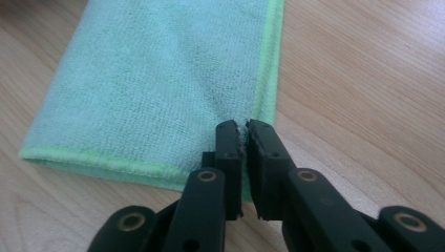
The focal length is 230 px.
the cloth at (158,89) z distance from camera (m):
0.11
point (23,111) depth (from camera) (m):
0.13
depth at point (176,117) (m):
0.10
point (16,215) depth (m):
0.11
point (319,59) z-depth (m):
0.14
